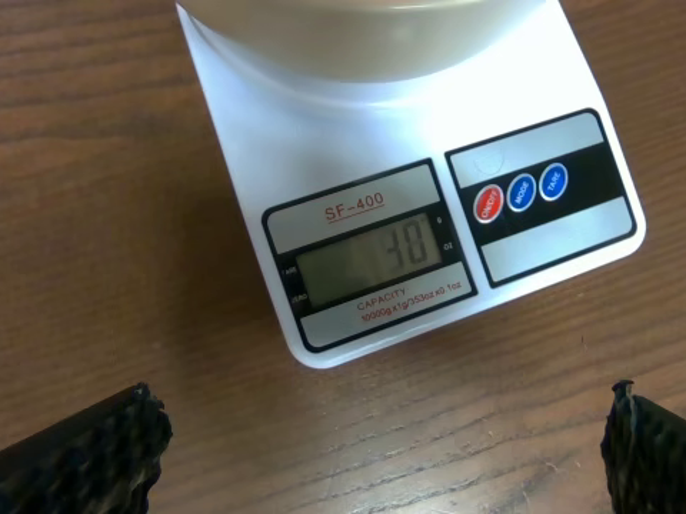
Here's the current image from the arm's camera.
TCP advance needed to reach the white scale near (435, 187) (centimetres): 9.8
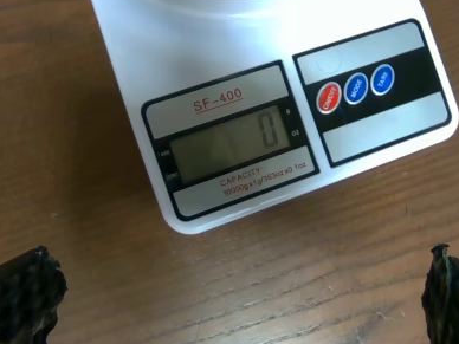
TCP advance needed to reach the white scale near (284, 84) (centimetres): 9.8
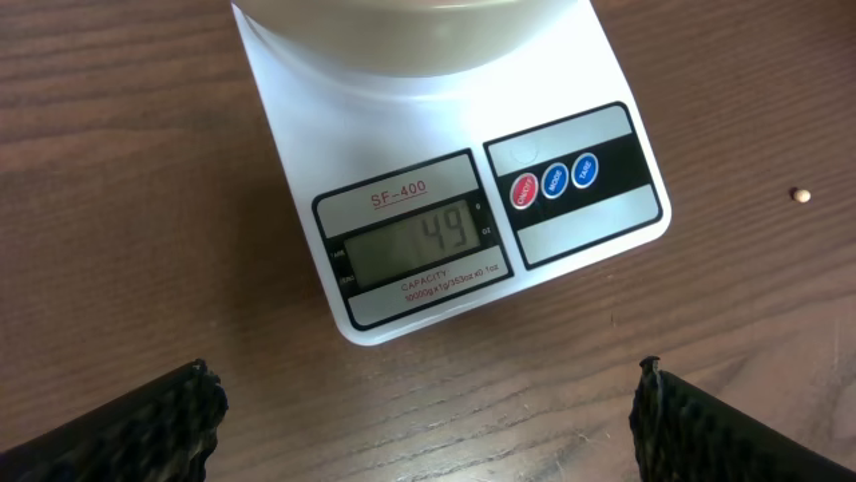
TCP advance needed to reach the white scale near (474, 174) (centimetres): 9.8
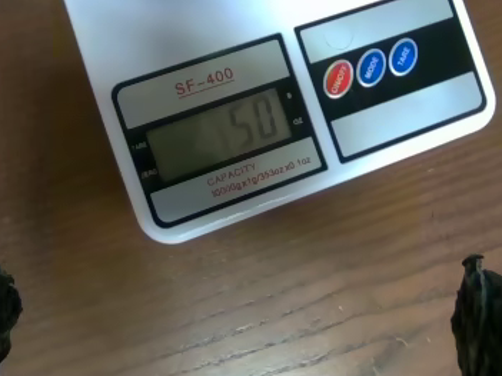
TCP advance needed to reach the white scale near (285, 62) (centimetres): 9.8
